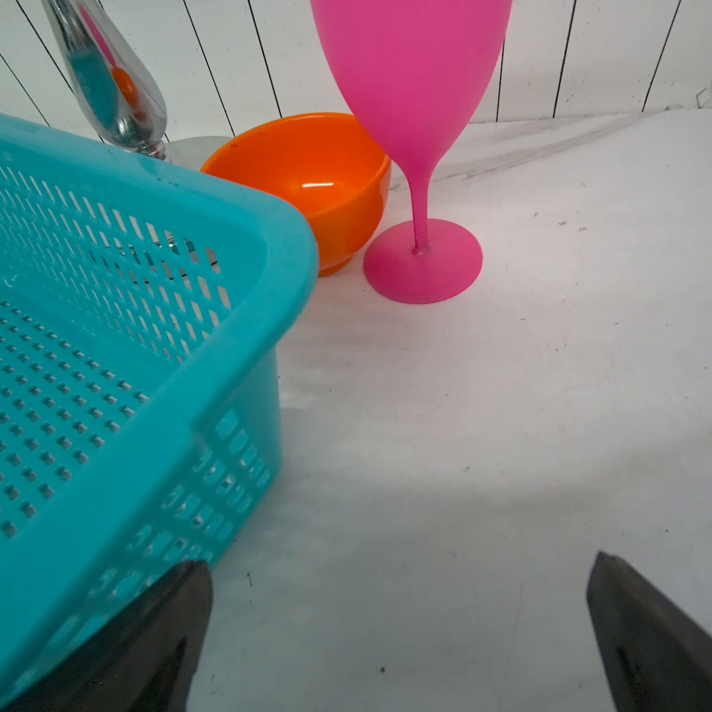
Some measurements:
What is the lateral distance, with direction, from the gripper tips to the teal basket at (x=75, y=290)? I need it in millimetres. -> 186 millimetres to the left.
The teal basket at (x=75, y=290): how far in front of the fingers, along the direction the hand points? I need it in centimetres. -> 15.5 centimetres.
